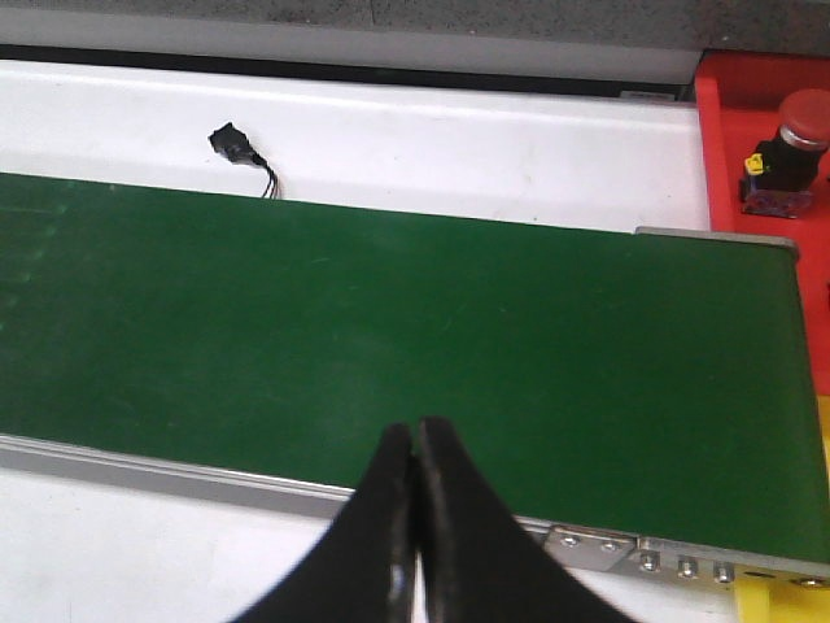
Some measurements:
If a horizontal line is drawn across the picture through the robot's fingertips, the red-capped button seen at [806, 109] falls above it.
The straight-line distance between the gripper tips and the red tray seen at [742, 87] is 42.4 centimetres.
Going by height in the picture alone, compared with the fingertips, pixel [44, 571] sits lower.
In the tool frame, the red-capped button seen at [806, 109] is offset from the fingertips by 21.4 centimetres right, 4.4 centimetres up and 26.2 centimetres forward.
